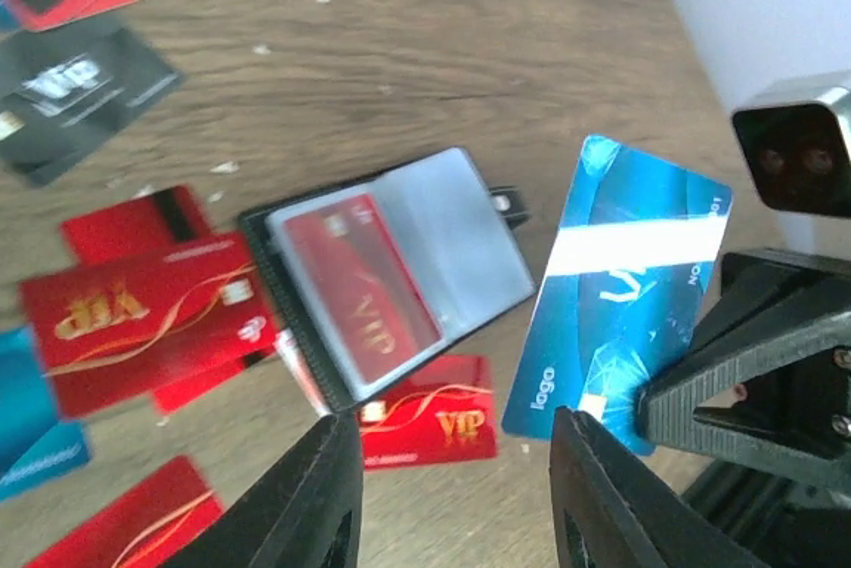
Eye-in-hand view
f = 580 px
In the camera's view, should the gripper head right or left to get from the red credit card near (133, 326) to the blue VIP card near (643, 224)?
A. left
B. right
B
Using only one horizontal arrow key, which one, right or left, walks a crosshair from the blue VIP card near (643, 224) onto the red credit card near (133, 326)?
A. left
B. right
A
